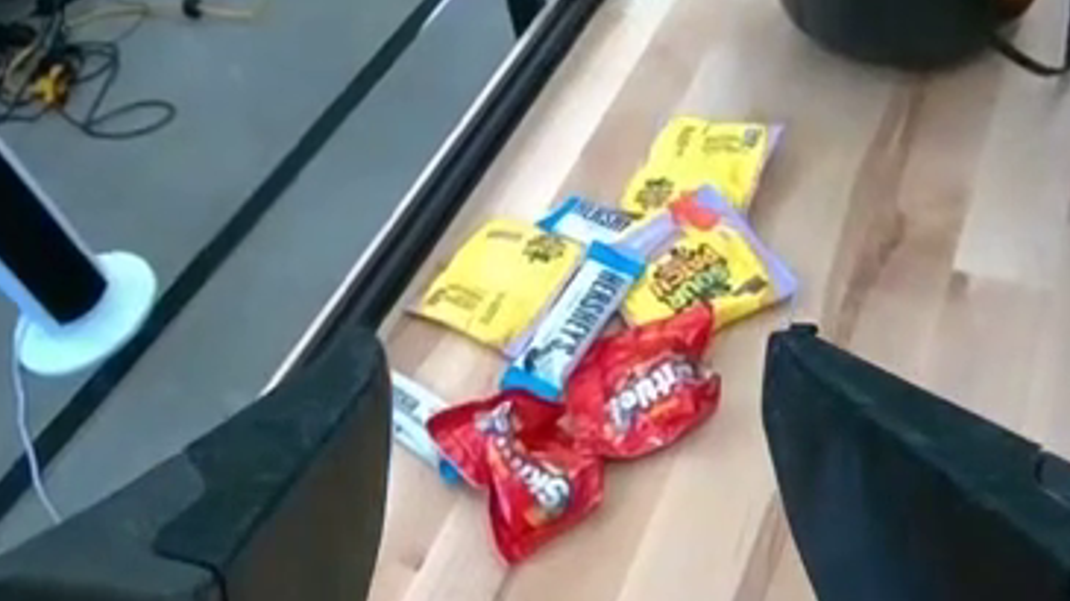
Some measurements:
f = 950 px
What depth would a depth sensor at the camera report for the red candy packet seen at 640,388 in mm? A rough figure will do. Leave out the unit.

442

The red candy packet seen at 640,388 — how wide is it in reality in mm? A rough figure will do. Leave out the unit.

69

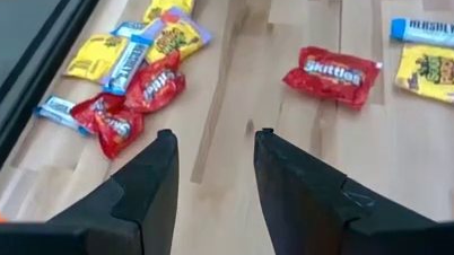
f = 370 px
What depth would a depth sensor at the camera report for the red packet seen at 332,75 in mm? A rough figure will do. Leave out the unit.

379

The red packet seen at 332,75 — how wide is it in reality in mm? A rough figure will do. Leave out the unit.

73

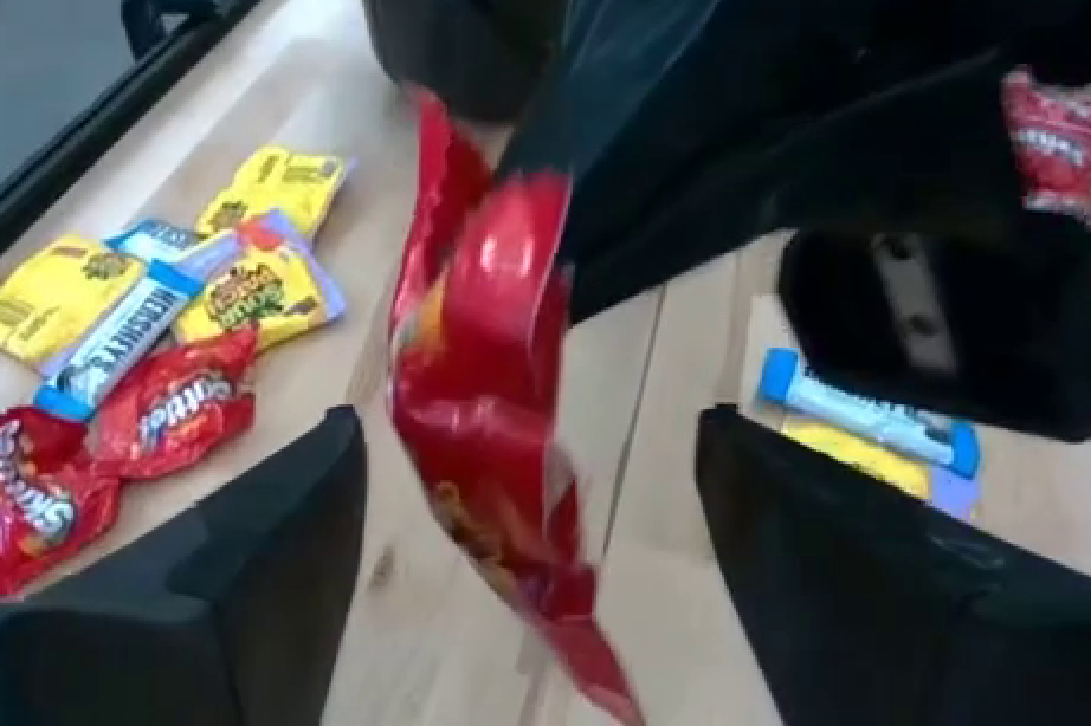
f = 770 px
What depth would a depth sensor at the camera report for the red packet seen at 178,407 in mm? A rough figure will do. Leave out the unit.

342

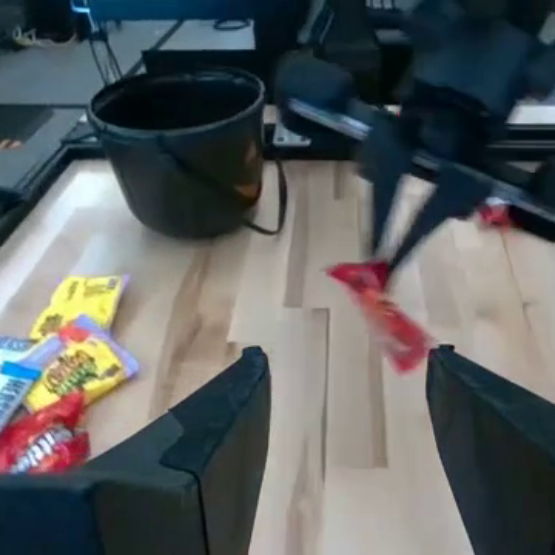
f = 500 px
What depth would a depth sensor at the camera report for the red candy packet seen at 42,444 in mm? A rough figure will do. Leave out the unit.

339

